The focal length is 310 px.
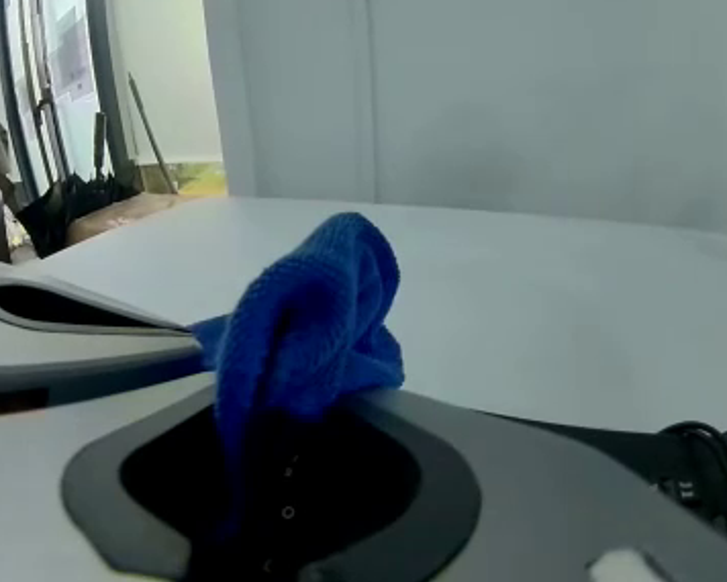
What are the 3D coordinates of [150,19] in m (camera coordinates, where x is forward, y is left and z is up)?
(0.747, 0.831, 1.108)

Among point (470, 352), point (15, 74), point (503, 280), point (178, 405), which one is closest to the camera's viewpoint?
point (178, 405)

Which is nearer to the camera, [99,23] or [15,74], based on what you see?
[99,23]

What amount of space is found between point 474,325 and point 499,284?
0.223ft

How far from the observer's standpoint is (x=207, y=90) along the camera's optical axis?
0.890 meters

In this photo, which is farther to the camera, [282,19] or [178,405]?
[282,19]

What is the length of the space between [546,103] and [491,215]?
0.838ft

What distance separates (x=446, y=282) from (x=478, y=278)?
3.4 centimetres

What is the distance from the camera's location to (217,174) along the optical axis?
3.716ft

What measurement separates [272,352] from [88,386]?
5.4 centimetres

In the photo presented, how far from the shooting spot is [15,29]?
0.771 metres

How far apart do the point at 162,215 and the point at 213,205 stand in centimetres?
10.1

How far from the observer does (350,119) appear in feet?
1.822

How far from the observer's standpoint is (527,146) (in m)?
0.514

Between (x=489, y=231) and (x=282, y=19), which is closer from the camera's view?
(x=489, y=231)

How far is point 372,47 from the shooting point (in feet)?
1.547

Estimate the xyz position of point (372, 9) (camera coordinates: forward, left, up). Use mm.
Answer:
(429, -49, 503)

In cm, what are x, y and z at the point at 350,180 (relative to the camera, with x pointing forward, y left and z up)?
(62.8, 2.2, 23.0)

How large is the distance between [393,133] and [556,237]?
0.350 metres

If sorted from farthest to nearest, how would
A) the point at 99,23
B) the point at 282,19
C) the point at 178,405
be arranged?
the point at 99,23, the point at 282,19, the point at 178,405

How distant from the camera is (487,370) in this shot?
0.211 meters

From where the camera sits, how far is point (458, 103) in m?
0.500

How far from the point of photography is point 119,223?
1.905 feet
